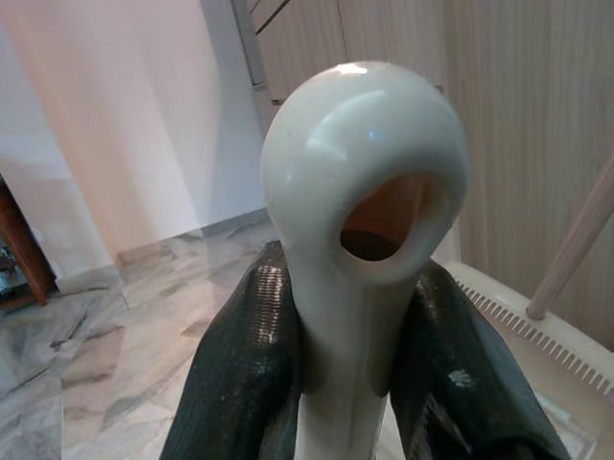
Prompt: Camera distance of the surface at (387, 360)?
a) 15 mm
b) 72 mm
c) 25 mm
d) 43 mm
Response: b

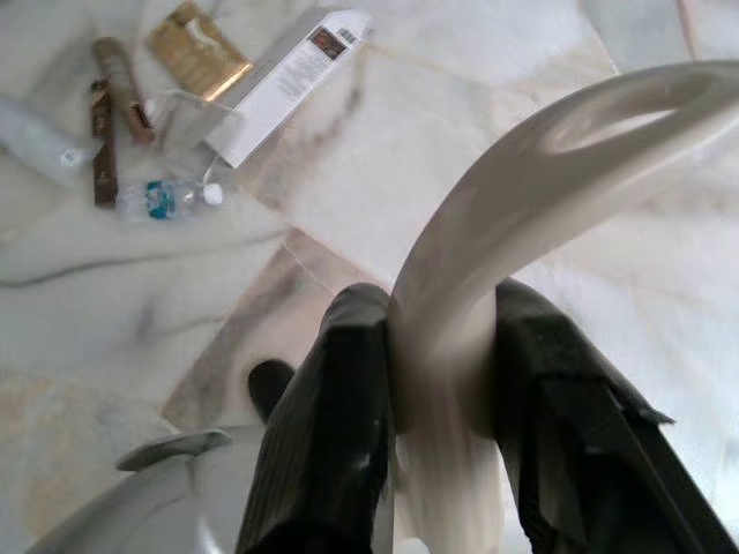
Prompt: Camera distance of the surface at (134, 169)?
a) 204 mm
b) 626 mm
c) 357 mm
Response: b

